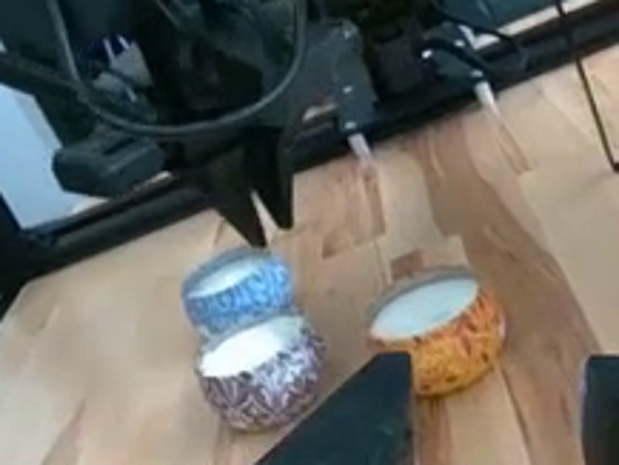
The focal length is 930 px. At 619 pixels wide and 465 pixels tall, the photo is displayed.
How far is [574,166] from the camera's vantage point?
0.559 meters

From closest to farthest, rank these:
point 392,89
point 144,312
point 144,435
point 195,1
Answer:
point 195,1 < point 144,435 < point 144,312 < point 392,89

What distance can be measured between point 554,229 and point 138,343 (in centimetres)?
27.7

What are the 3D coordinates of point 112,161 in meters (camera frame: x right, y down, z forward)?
(-0.089, -0.033, 0.445)

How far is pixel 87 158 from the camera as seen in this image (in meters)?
0.449

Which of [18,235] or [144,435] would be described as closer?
[144,435]

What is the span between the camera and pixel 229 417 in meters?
0.448

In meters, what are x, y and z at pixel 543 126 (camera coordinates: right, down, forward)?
(0.165, -0.074, 0.634)

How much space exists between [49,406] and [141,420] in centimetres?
9.3

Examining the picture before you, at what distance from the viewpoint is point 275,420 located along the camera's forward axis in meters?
0.442

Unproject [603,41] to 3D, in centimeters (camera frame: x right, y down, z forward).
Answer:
(24.3, -15.7, 73.6)

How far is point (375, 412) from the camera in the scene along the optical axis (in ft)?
0.284

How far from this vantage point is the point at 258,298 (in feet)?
1.737

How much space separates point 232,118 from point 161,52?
0.046m

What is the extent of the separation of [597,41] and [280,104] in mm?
391

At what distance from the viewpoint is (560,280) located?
0.451 metres

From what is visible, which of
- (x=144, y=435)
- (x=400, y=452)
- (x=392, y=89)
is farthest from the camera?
(x=392, y=89)

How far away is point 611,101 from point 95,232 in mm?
446

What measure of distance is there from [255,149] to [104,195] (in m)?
0.089

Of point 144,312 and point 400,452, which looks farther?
point 144,312

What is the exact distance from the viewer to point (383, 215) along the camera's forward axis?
62.0 cm

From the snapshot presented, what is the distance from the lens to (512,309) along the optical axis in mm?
448

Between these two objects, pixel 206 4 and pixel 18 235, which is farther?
pixel 18 235
